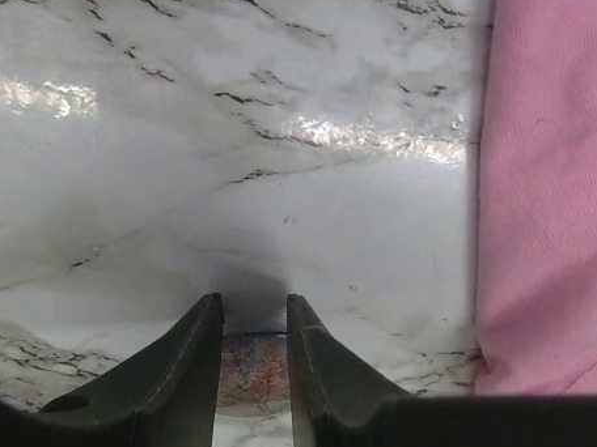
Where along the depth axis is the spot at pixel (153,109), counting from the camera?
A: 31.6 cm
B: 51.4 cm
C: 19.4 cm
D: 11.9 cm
D: 11.9 cm

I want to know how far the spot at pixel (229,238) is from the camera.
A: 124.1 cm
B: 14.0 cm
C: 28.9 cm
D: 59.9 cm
B: 14.0 cm

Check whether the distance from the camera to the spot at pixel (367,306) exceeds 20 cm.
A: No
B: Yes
A: No

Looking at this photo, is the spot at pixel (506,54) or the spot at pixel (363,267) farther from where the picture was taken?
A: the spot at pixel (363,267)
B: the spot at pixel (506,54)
A: the spot at pixel (363,267)

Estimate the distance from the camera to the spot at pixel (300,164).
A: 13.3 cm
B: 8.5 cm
A: 13.3 cm

